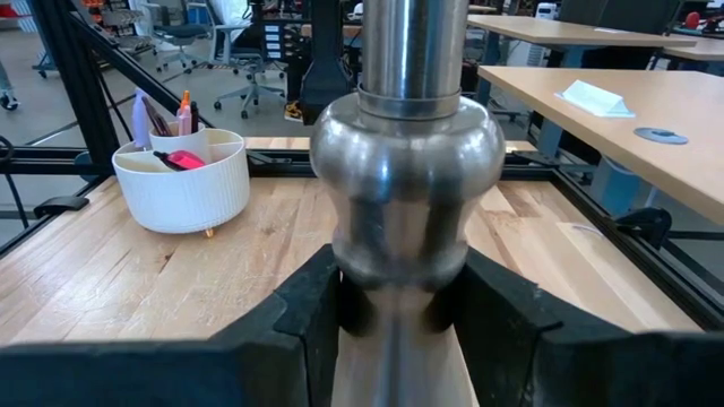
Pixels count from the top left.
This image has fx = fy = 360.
Q1. In the end effector frame, what up/down move lines me up with the round bulge at (406,170)?
A1. 0.038 m up

